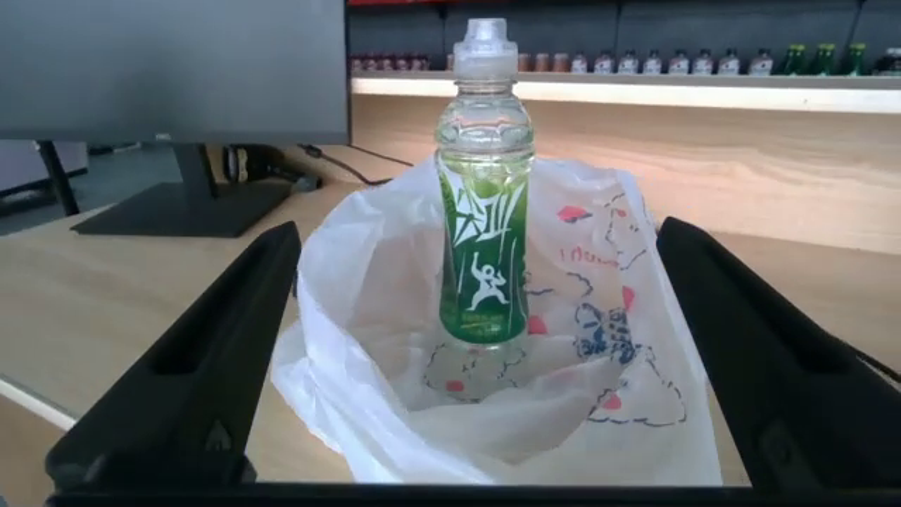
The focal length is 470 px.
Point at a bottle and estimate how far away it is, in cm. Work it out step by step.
Location: (476, 364)
Edge pixels: (444, 208), (525, 210)
Size in the image = sqrt((525 - 444)^2 + (210 - 208)^2) = 81 px
Real size ≈ 6.1 cm
Depth = focal length * real size / size in the image = 470 * 6.1 / 81 = 35.4 cm
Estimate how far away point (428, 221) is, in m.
0.378
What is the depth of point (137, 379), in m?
0.074
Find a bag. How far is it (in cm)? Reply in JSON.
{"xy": [606, 423], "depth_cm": 30.0}
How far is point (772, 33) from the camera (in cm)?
174.6
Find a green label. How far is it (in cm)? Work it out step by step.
Location: (483, 310)
Edge pixels: (445, 251), (524, 251)
Size in the image = 524 - 445 = 79 px
Real size ≈ 6.2 cm
Depth = focal length * real size / size in the image = 470 * 6.2 / 79 = 36.9 cm
